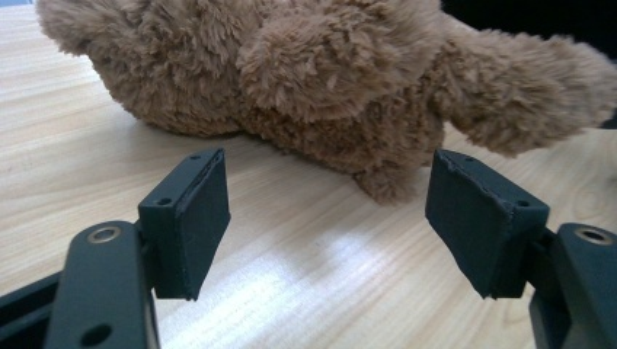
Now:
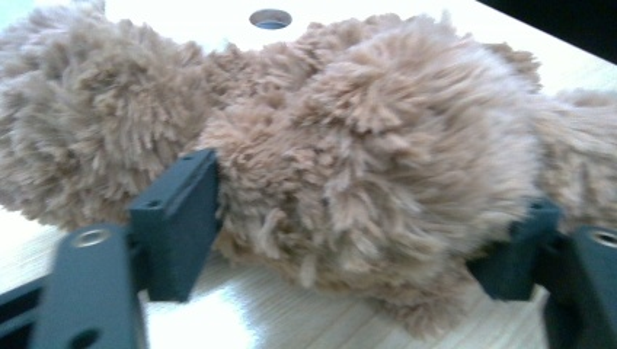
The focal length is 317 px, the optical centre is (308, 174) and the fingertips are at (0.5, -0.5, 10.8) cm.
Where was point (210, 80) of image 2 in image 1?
[258, 8]
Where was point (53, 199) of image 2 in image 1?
[157, 67]
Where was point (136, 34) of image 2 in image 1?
out of view
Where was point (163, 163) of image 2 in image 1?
[229, 53]
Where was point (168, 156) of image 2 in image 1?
[232, 48]
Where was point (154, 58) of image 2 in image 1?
out of view
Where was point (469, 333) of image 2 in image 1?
[417, 206]
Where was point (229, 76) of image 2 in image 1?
[268, 8]
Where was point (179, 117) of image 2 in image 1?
[242, 24]
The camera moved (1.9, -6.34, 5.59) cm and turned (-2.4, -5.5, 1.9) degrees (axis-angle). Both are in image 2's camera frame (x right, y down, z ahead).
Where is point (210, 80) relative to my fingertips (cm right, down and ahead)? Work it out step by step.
In image 1: (258, 8)
Lens distortion: small
Without the rotation = (258, 8) rotated by (2.4, 5.5, -1.9) degrees = (282, -6)
Shift in y = -6 - 80 = -86 px
Pixels from centre = -6 - 174 = -180 px
Depth = (focal length * move down - pixels from centre * move ahead) / shift = (317 * (-6.34) - (-180) * 5.59) / (-86) = (-2009.78 - (-1006.2)) / (-86) = -1003.58 / (-86) = 11.7 cm
Right of the camera = (x - centre x) * depth / focal length = (210 - 308) * 11.7 / 317 = -3.6 cm
Down from the camera = (y - centre y) * depth / focal length = (80 - 174) * 11.7 / 317 = -3.5 cm
Offset = (right, down, depth) - fingertips = (-3.6, -3.5, 11.7) - (0.5, -0.5, 10.8) = (-4.1, -3.0, 0.9) cm
Between the fingers? no
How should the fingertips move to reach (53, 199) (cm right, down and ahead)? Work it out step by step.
In image 1: (157, 67)
Lens distortion: small
Without the rotation = (157, 67) rotated by (2.4, 5.5, -1.9) degrees = (187, 61)
Shift in y = 61 - 199 = -138 px
Pixels from centre = 61 - 174 = -113 px
Depth = (focal length * move down - pixels from centre * move ahead) / shift = (317 * (-6.34) - (-113) * 5.59) / (-138) = (-2009.78 - (-631.67)) / (-138) = -1378.11 / (-138) = 10.0 cm
Right of the camera: about -8.2 cm
Down from the camera: about 0.8 cm
Offset = (right, down, depth) - fingertips = (-8.2, 0.8, 10.0) - (0.5, -0.5, 10.8) = (-8.7, 1.3, -0.8) cm
Between the fingers? no
